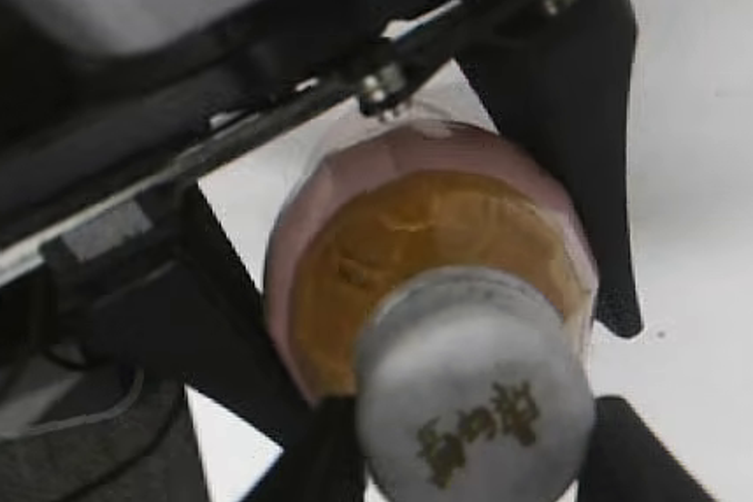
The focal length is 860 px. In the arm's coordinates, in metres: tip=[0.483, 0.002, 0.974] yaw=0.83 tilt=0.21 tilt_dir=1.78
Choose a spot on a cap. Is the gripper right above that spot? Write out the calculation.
Cap: pixel (474, 401)
Spot straight below the gripper: (475, 464)
Offset right in the image ≈ -0.003 m
Offset up in the image ≈ 0.019 m
Image right, in the arm's axes = (cos(yaw), sin(yaw)) = (cos(0.83), sin(0.83)) = (0.675, 0.738)
Image up, in the arm's axes = (-sin(yaw), cos(yaw)) = (-0.738, 0.675)
Move = offset right × image right + offset up × image up = -0.003 × (0.675, 0.738) + 0.019 × (-0.738, 0.675) = (-0.016, 0.011) m
Goal = tip + move = (0.483, 0.002) + (-0.016, 0.011) = (0.467, 0.013) m
Distance to move = √((-0.016)² + 0.011²) = 0.019 m
Lined up (within 0.02 m)? 0.019 < 0.02, so yes
